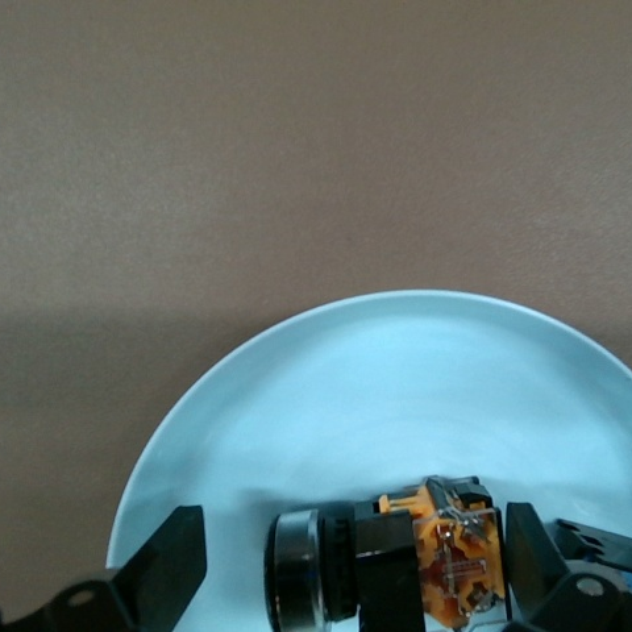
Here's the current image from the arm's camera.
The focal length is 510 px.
In the camera image, which side of the gripper is the light-blue plate located at 414,396 on: left or right?
right
So if the orange switch located at 386,568 were to go to where the light-blue plate located at 414,396 is, what's that move in the camera's left/right, up/down and forward/back? Give it in cm. Positive means right and up and forward.
(0.9, 3.8, 3.8)
